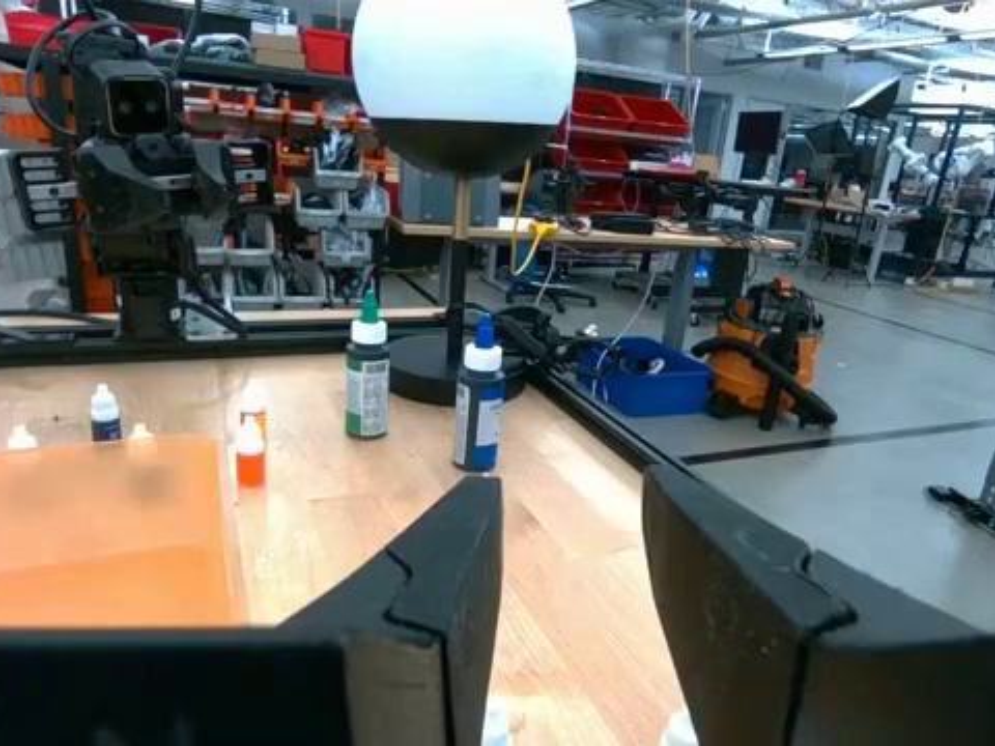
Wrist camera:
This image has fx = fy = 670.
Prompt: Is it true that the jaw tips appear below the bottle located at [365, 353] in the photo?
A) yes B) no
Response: A

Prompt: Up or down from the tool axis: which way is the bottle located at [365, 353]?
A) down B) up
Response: A

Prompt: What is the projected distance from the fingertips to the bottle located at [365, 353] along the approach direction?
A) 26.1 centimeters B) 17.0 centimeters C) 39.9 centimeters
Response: C

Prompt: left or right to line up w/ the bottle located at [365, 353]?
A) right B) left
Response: B

